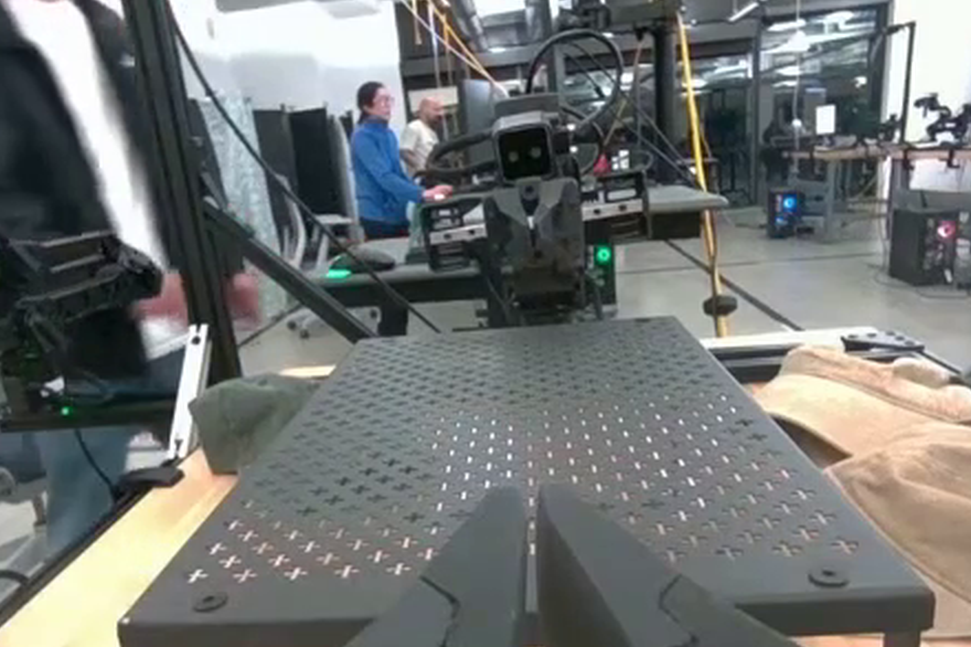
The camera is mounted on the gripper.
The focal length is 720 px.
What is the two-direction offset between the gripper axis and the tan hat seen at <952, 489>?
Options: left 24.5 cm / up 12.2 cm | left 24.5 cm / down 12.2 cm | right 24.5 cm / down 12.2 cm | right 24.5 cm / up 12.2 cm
right 24.5 cm / down 12.2 cm
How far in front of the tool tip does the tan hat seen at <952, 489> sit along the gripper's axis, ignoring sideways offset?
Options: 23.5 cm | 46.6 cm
23.5 cm
